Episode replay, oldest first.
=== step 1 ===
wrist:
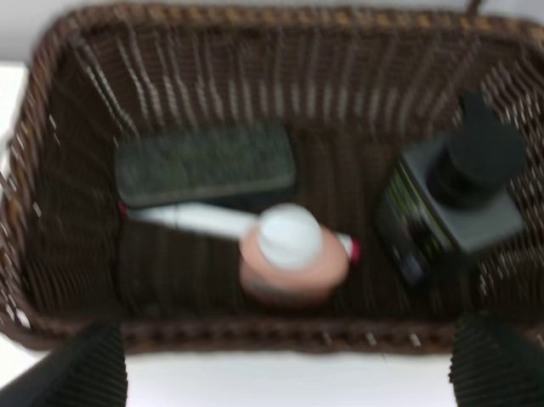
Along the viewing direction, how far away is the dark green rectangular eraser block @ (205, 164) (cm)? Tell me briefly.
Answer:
37.1 centimeters, roughly.
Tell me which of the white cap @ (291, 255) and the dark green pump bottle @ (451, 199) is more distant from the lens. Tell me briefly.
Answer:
The more distant is the white cap.
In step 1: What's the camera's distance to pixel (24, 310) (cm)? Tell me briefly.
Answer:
25.8 centimeters or so.
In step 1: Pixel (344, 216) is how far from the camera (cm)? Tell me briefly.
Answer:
Approximately 38.1 centimeters.
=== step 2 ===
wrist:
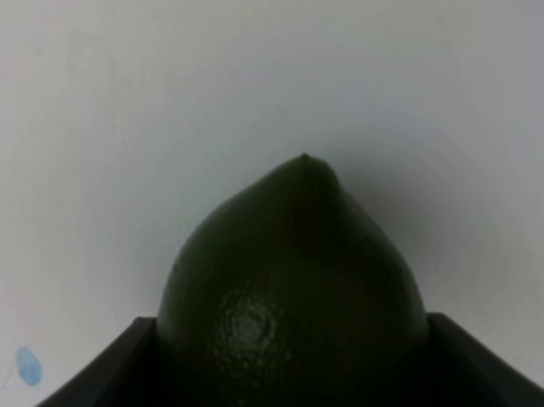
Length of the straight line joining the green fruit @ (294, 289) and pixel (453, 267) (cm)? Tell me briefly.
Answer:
The distance is about 8.9 centimeters.
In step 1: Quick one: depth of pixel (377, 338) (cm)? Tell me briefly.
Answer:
The depth is 25.9 centimeters.
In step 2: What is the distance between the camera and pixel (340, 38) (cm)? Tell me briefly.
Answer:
Around 14.2 centimeters.
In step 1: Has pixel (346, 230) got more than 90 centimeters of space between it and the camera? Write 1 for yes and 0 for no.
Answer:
0
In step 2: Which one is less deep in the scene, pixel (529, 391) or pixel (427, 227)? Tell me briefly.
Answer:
Pixel (529, 391) is nearer.
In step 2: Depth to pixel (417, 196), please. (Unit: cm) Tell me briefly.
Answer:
15.3 centimeters from the camera.
